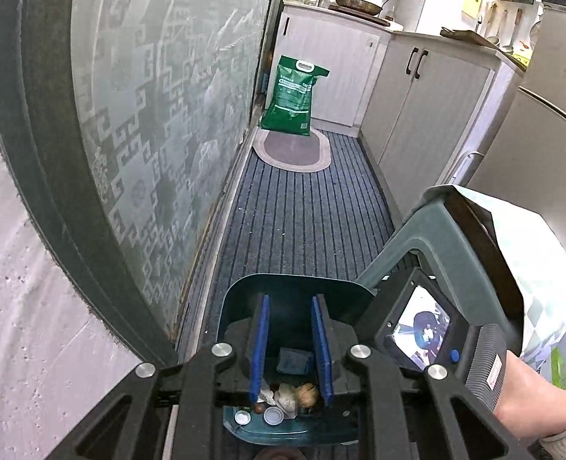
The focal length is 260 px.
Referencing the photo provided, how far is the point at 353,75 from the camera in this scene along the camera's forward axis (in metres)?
1.203

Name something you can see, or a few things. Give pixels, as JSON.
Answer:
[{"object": "frosted glass door", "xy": [167, 105]}]

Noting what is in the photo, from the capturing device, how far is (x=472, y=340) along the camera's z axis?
5.39 inches

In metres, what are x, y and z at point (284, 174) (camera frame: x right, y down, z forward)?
(0.005, -0.229, 1.040)

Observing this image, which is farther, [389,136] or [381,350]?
[389,136]

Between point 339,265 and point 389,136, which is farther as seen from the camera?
point 389,136

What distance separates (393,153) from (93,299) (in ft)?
3.619

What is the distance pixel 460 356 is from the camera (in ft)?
0.425

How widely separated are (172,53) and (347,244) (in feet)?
2.424

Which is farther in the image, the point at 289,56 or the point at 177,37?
the point at 289,56

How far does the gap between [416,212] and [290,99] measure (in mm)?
1107

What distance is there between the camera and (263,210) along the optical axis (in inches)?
34.02

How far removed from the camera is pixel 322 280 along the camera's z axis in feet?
1.175

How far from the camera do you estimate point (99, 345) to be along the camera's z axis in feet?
0.355

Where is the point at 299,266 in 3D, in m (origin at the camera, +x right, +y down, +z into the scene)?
(0.048, 0.104, 0.728)

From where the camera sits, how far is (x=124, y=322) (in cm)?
18.3

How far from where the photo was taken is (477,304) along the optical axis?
8.26 inches

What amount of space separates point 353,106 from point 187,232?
4.284 feet
